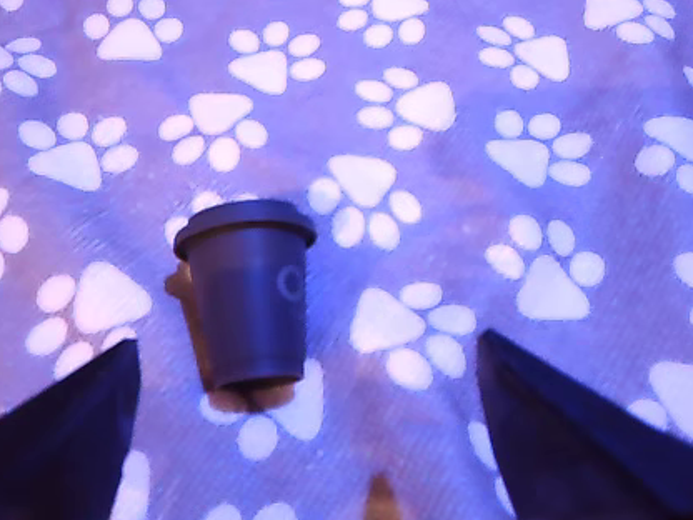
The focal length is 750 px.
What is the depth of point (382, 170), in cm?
22.3
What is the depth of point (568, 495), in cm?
9.3
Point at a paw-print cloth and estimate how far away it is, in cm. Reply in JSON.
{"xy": [572, 37], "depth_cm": 25.5}
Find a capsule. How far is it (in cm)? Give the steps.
Pixel: (245, 294)
Opposite edges: (242, 200), (254, 381)
Span in the image = √((254 − 242)² + (381 − 200)²) = 181 px
Real span ≈ 4.2 cm
Depth = focal length × real span / span in the image = 750 × 4.2 / 181 = 17.4 cm
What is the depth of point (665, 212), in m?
0.214
